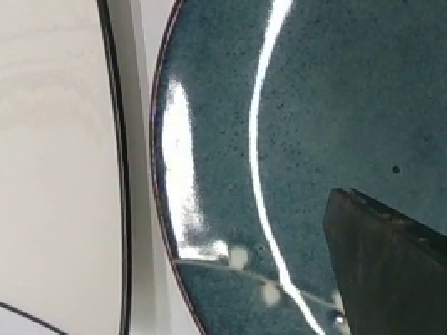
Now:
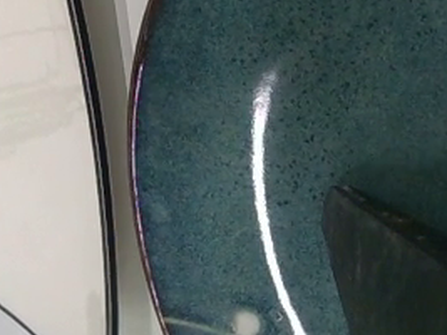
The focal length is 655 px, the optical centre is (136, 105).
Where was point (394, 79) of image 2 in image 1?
[333, 55]
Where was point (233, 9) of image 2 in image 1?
[228, 17]
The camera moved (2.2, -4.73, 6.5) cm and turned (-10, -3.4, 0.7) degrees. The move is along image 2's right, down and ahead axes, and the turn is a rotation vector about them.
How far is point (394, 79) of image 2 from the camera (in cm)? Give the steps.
In image 1: (333, 55)
Lens distortion: small
Without the rotation = (333, 55) rotated by (10, 3.4, -0.7) degrees = (382, -68)
Parallax in y = -68 − 79 = -147 px
Pixels from centre = -68 − 105 = -173 px
Depth = (focal length × move down − pixels from centre × move ahead) / parallax = (655 × (-4.73) − (-173) × 6.5) / (-147) = (-3098.15 − (-1124.5)) / (-147) = -1973.65 / (-147) = 13.4 cm
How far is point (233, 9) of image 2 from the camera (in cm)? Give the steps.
In image 1: (228, 17)
Lens distortion: small
Without the rotation = (228, 17) rotated by (10, 3.4, -0.7) degrees = (271, -106)
Parallax in y = -106 − 9 = -115 px
Pixels from centre = -106 − 105 = -211 px
Depth = (focal length × move down − pixels from centre × move ahead) / parallax = (655 × (-4.73) − (-211) × 6.5) / (-115) = (-3098.15 − (-1371.5)) / (-115) = -1726.65 / (-115) = 15.0 cm
